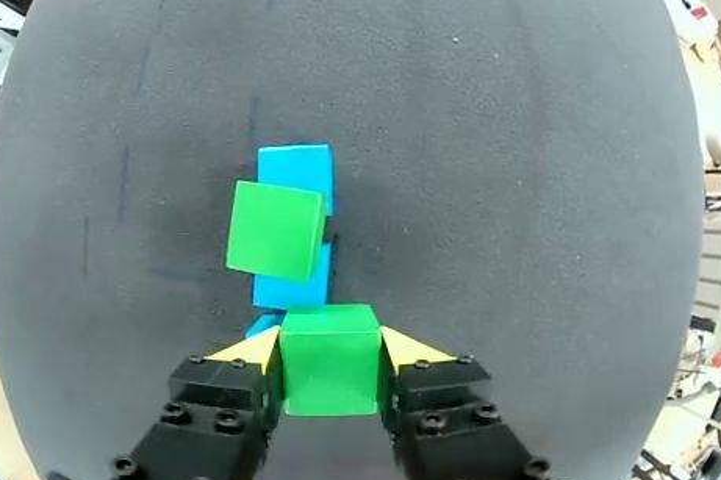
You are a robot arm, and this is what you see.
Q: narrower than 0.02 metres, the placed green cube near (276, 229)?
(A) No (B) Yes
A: A
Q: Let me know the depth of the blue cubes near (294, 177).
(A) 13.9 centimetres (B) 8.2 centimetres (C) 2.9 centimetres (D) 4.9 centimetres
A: A
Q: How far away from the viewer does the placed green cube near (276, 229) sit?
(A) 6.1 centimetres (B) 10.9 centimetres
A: B
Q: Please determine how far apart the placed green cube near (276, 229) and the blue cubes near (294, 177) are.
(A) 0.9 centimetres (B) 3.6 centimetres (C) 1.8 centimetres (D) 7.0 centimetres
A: B
